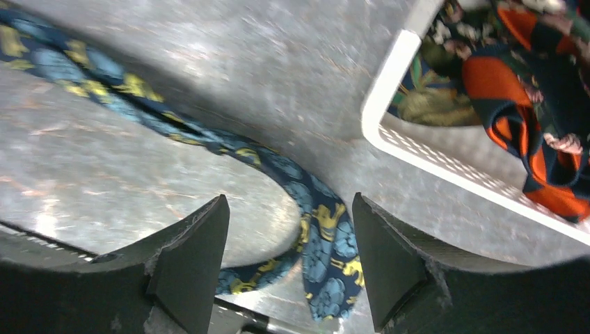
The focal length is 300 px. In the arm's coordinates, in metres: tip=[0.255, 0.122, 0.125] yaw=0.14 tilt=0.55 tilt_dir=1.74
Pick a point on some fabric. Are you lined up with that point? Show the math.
Fabric: pixel (42, 52)
Going straight down, the gripper lands at: (293, 140)
Offset right in the picture ≈ -0.211 m
Offset up in the picture ≈ 0.074 m
Picture right, in the arm's axes = (cos(yaw), sin(yaw)) = (cos(0.14), sin(0.14)) = (0.990, 0.140)
Picture up, in the arm's axes = (-sin(yaw), cos(yaw)) = (-0.140, 0.990)
Move = offset right · picture right + offset up · picture up = -0.211 · (0.990, 0.140) + 0.074 · (-0.140, 0.990) = (-0.219, 0.044) m
Goal = tip + move = (0.255, 0.122) + (-0.219, 0.044) = (0.036, 0.166) m
Length of the move = √((-0.219)² + 0.044²) = 0.223 m
Lined up (within 0.02 m)? 0.223 ≥ 0.02, so no
